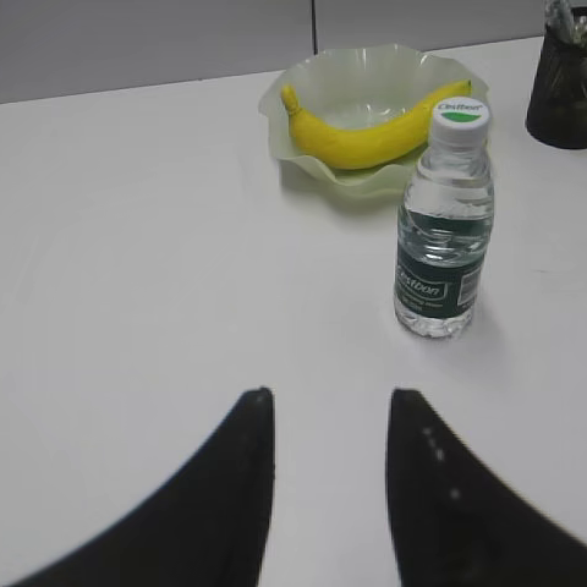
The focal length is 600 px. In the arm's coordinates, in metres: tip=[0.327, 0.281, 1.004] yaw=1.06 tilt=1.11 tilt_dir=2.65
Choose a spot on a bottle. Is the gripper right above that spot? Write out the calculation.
Bottle: at (444, 225)
Where the gripper would land: below the image
Offset right in the image ≈ 0.067 m
Offset up in the image ≈ 0.207 m
Image right, in the arm's axes = (cos(yaw), sin(yaw)) = (cos(1.06), sin(1.06)) = (0.489, 0.872)
Image up, in the arm's axes = (-sin(yaw), cos(yaw)) = (-0.872, 0.489)
Move = offset right * image right + offset up * image up = 0.067 * (0.489, 0.872) + 0.207 * (-0.872, 0.489) = (-0.148, 0.160) m
New position = tip + move = (0.327, 0.281) + (-0.148, 0.160) = (0.179, 0.441) m
Distance to move = sqrt((-0.148)^2 + 0.160^2) = 0.218 m
Lined up (within 0.02 m)? 0.218 >= 0.02, so no
